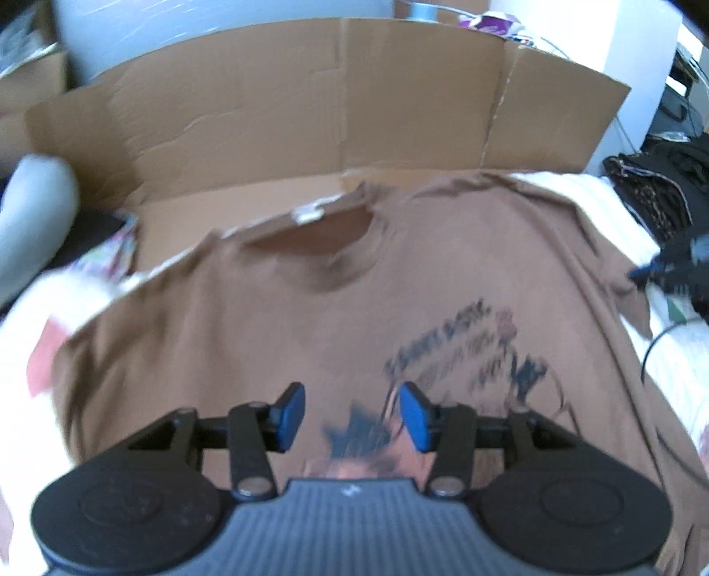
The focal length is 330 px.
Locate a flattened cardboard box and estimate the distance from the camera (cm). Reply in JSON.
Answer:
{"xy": [319, 110], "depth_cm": 34.5}

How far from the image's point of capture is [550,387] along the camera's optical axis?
0.210 meters

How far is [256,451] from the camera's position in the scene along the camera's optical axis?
0.227ft

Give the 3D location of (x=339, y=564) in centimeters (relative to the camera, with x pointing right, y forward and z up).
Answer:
(-0.2, 3.9, -4.0)

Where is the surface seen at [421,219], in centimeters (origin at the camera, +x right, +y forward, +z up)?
(7.0, 31.4, 8.2)

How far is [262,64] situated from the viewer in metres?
0.285

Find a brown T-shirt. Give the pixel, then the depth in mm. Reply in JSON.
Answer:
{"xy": [275, 319], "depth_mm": 250}

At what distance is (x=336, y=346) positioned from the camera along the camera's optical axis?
239 millimetres

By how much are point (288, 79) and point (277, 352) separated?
0.986ft

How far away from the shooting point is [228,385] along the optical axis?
8.47 inches

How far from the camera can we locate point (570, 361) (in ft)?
0.723

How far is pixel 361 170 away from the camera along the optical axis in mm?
415

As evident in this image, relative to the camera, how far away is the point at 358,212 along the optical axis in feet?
1.064

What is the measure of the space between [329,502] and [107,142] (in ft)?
1.546

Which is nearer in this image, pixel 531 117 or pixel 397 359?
pixel 397 359

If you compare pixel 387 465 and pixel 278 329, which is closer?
pixel 387 465

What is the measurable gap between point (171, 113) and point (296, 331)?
0.312 m

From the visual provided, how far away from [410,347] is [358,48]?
1.052 ft
